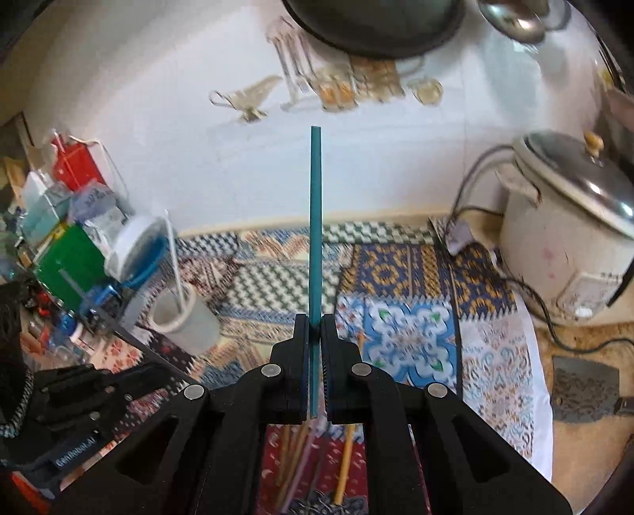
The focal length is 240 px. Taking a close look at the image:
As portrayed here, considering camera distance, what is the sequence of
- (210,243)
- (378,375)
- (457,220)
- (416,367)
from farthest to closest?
(210,243), (457,220), (416,367), (378,375)

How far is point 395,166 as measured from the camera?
0.369 m

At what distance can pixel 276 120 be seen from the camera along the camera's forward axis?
349mm

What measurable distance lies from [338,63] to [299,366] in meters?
0.372

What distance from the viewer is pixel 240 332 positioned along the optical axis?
0.371m

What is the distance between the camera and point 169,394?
30.8cm

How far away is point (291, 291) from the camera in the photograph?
1.333 feet

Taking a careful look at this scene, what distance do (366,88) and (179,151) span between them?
0.374 m

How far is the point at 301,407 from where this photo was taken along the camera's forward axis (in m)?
0.066

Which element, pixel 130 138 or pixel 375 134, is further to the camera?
pixel 130 138

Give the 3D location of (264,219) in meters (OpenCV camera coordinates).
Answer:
(-0.097, -0.090, 0.508)

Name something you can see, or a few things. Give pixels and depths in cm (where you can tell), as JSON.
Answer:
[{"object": "patterned cloth", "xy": [408, 285], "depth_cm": 35.7}, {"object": "teal chopstick", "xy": [316, 222]}]

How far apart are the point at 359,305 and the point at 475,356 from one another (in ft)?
0.613

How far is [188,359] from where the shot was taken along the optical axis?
0.352 meters

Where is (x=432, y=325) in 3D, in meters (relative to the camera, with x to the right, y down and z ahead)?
(0.167, 0.087, 0.296)

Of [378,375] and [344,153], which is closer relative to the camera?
[378,375]

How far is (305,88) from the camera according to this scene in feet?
0.994

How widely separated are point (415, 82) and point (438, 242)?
27.5 centimetres
